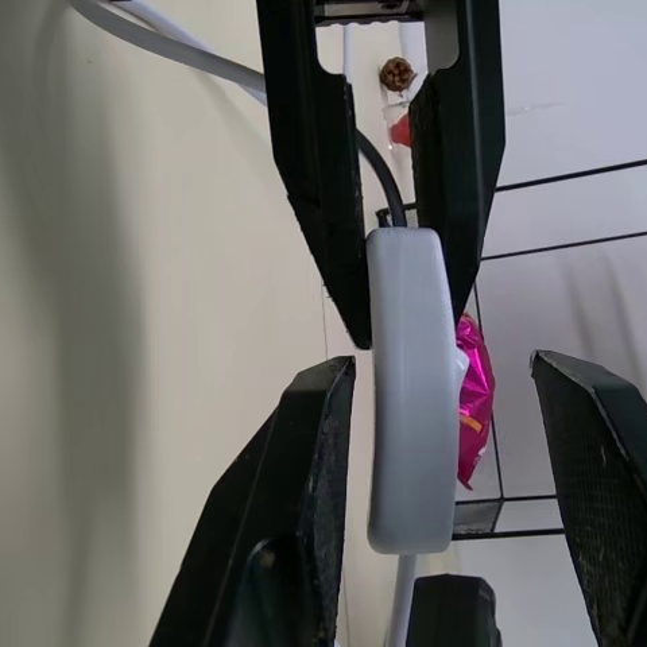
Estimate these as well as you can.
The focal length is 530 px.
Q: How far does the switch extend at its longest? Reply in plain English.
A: Roughly 55 mm at its longest.
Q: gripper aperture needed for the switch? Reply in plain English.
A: That'd be about 13 mm.
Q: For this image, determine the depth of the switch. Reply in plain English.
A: About 84 mm.
